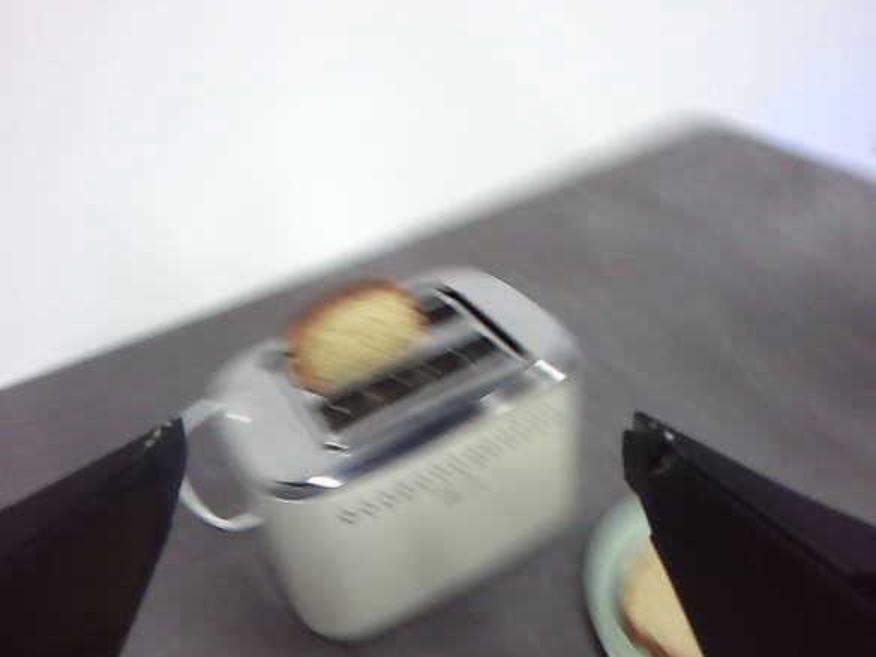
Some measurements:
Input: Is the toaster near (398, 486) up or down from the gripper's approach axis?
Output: Down.
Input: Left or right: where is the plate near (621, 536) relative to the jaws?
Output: Right.
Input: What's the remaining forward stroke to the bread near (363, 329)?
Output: Roughly 14.2 inches.
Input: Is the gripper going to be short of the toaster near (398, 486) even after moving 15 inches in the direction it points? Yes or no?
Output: No.
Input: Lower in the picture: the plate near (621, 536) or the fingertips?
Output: The plate near (621, 536).
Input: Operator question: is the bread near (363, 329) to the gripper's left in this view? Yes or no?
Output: Yes.
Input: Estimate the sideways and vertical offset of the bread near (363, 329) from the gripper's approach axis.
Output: 1.3 inches to the left, 4.9 inches down.
